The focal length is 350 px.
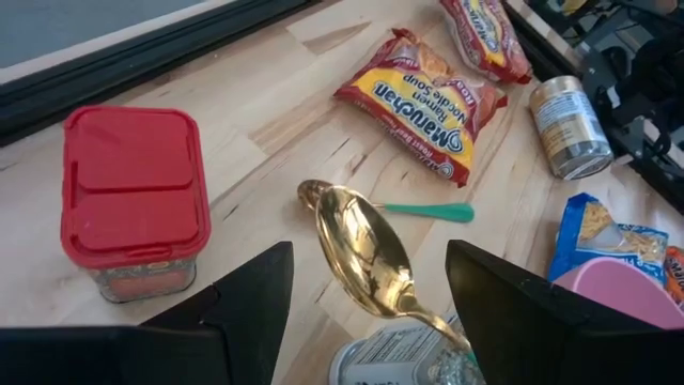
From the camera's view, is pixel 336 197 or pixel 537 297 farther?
pixel 336 197

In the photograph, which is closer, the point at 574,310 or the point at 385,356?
the point at 574,310

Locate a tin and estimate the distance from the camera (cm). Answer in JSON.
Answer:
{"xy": [395, 358], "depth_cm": 15.4}

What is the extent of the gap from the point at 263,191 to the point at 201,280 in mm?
72

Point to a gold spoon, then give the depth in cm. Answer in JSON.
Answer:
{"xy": [368, 262], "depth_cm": 11.9}

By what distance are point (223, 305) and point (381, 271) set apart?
0.066 m

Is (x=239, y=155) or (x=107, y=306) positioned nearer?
(x=107, y=306)

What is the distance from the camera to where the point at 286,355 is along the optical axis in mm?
202

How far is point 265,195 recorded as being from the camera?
9.49 inches

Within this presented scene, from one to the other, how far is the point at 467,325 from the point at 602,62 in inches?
26.49

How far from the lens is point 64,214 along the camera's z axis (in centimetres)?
11.7

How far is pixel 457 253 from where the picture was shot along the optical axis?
99 millimetres

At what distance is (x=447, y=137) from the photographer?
299 millimetres

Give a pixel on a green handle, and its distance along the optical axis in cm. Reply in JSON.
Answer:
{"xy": [425, 212], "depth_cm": 29.4}

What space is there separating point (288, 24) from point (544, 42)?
1.368ft

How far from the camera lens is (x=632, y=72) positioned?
1.510 ft

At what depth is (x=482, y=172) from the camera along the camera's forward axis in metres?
0.352

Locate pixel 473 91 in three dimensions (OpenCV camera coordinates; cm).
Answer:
(11.7, -9.4, 31.1)

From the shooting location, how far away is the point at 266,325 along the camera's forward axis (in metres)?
0.078

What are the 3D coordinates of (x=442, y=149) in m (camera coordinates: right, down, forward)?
(0.086, -0.040, 0.300)
